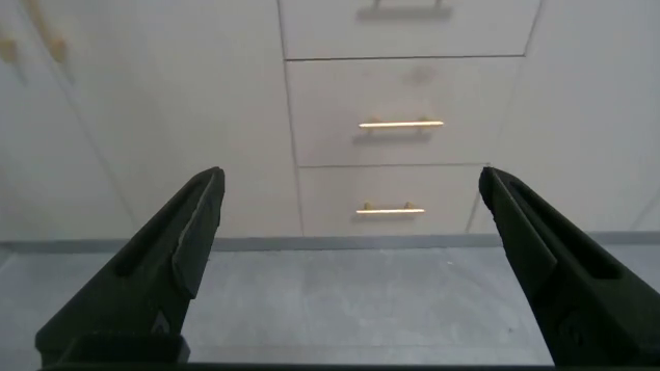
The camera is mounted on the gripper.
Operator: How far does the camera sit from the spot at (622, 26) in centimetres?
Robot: 54.0
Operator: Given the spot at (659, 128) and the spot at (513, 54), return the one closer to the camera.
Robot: spot at (513, 54)
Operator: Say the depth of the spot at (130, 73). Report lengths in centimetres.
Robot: 57.1
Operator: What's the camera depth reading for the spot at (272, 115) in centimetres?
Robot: 62.3
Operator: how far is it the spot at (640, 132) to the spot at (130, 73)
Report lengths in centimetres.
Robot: 95.5
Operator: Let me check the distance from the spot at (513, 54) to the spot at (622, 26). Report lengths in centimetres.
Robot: 16.5
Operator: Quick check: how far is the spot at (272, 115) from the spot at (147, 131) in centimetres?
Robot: 24.4
